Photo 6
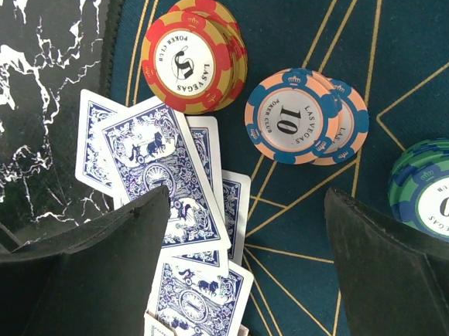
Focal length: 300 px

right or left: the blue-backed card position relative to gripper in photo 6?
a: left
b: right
a
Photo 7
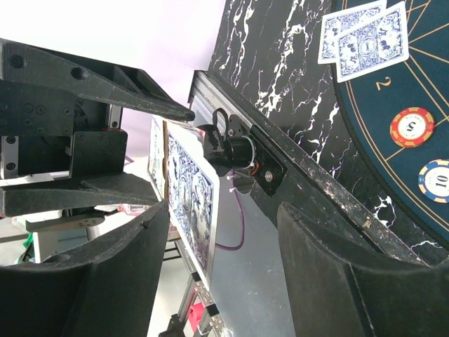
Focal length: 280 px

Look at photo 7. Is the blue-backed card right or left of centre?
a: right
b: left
a
